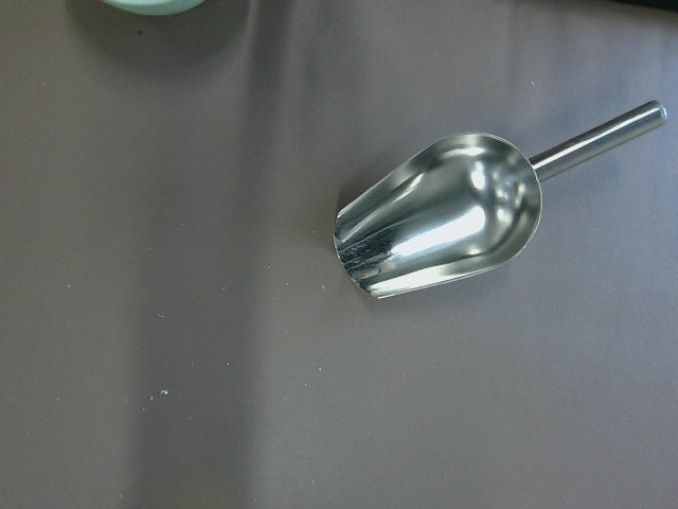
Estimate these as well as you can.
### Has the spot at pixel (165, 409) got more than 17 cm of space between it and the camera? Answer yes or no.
Yes.

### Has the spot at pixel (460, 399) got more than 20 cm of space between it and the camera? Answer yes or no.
Yes.

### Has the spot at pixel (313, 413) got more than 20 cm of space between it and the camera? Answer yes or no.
Yes.

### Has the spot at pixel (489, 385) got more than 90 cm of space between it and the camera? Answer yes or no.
No.

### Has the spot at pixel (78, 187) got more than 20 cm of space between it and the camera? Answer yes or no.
Yes.

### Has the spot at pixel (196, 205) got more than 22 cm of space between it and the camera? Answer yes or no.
Yes.

